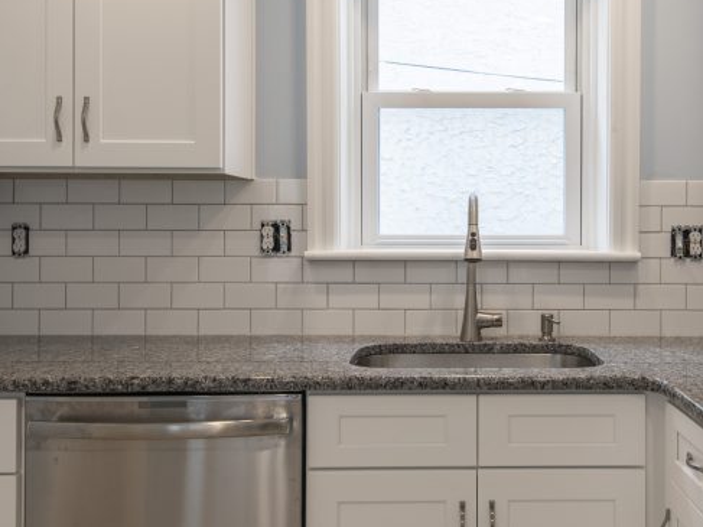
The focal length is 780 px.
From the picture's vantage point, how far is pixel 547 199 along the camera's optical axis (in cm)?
250

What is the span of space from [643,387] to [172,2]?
1.58 m

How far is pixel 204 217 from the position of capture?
8.16ft

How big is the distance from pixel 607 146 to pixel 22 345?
1.81 meters

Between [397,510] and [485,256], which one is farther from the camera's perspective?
[485,256]

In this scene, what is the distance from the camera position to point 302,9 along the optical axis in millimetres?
2423

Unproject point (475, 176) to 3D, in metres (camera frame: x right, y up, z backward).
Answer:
(0.41, 0.29, -2.53)

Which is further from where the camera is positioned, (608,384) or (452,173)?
(452,173)

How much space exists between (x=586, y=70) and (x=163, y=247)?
4.78ft

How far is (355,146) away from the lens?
2.56 meters

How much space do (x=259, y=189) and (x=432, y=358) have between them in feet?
2.45

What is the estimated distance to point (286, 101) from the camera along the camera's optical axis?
2457 millimetres

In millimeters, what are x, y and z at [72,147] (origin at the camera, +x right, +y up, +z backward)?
(-735, 316, -2220)

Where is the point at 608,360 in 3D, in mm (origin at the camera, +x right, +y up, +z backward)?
(669, -252, -1958)

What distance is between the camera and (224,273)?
8.15 ft

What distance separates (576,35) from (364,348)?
4.09 ft

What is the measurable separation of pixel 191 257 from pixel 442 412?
1.04m

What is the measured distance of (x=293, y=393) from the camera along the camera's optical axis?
1.86m

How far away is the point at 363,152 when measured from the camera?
256 cm

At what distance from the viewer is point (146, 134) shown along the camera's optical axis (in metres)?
2.19

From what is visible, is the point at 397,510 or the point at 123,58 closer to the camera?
the point at 397,510
